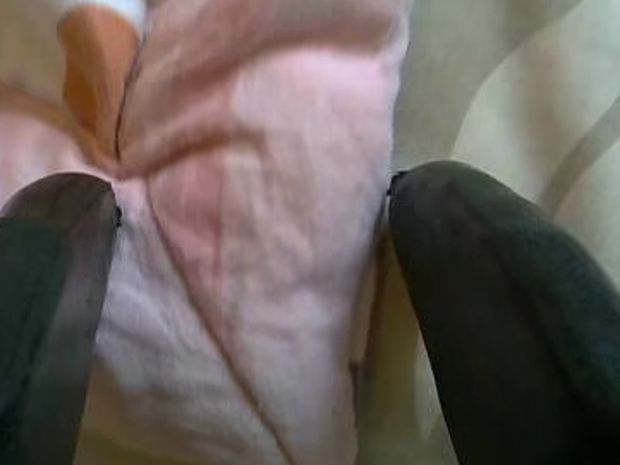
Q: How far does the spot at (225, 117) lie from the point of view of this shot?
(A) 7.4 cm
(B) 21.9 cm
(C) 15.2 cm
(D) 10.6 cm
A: D
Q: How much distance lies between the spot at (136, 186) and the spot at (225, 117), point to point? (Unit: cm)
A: 1.8 cm
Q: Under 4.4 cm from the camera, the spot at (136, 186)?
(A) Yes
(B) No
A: B
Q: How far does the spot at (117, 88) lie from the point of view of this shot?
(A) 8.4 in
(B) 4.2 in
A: B
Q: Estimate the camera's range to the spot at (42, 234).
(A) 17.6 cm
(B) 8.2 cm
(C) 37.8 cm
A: B
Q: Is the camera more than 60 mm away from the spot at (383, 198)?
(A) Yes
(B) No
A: A
